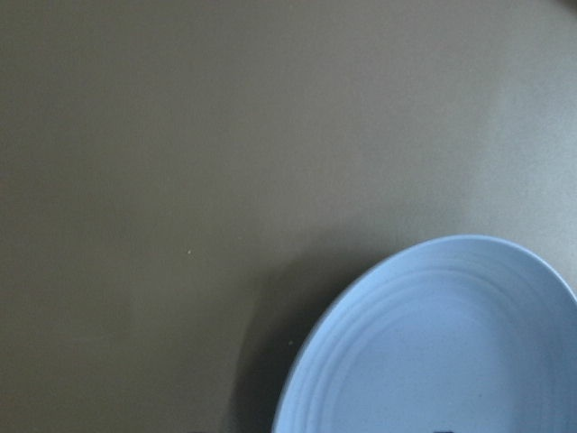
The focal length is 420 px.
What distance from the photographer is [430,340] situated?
0.811 ft

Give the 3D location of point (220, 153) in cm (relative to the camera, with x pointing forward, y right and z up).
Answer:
(21.0, -3.4, 3.3)

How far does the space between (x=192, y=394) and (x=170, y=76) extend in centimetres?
15.5

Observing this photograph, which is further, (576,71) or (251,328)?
(576,71)

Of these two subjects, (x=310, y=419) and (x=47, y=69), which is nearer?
(x=47, y=69)

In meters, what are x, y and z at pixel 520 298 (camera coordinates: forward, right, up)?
(0.262, 0.145, -0.049)

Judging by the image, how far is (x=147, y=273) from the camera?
19.8cm

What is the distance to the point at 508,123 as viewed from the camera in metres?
0.275

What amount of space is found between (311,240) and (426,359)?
0.101 meters

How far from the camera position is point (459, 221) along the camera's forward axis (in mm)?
261

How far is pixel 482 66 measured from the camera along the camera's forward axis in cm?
26.7

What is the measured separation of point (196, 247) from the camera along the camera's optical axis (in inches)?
8.11

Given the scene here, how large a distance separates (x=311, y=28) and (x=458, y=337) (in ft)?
0.654

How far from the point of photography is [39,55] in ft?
0.601

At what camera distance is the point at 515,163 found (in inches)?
10.89

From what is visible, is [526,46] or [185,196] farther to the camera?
[526,46]

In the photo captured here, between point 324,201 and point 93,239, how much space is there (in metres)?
0.117

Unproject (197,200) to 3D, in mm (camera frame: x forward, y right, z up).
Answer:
(207, -45, 9)

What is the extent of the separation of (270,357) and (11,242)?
0.433 ft

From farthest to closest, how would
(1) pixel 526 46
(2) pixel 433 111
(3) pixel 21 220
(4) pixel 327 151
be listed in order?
1. (1) pixel 526 46
2. (2) pixel 433 111
3. (4) pixel 327 151
4. (3) pixel 21 220

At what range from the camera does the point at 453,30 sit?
260 millimetres

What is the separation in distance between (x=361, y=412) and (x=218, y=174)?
0.149 metres

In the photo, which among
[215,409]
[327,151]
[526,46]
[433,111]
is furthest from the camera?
[526,46]
